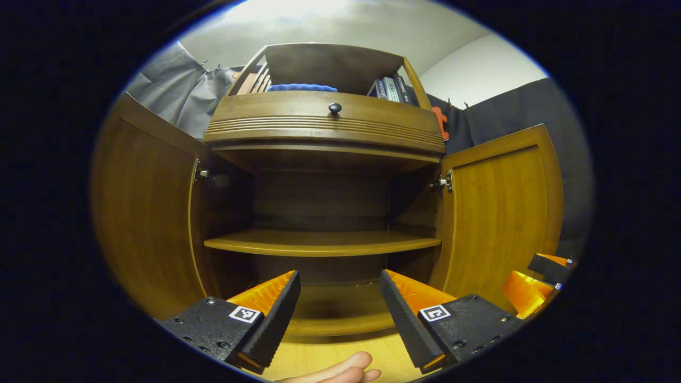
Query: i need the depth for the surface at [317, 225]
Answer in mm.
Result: 601 mm
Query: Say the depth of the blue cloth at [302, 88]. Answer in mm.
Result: 318 mm
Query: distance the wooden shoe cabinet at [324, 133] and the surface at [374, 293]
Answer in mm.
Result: 583 mm
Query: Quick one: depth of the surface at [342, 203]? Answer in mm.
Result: 610 mm
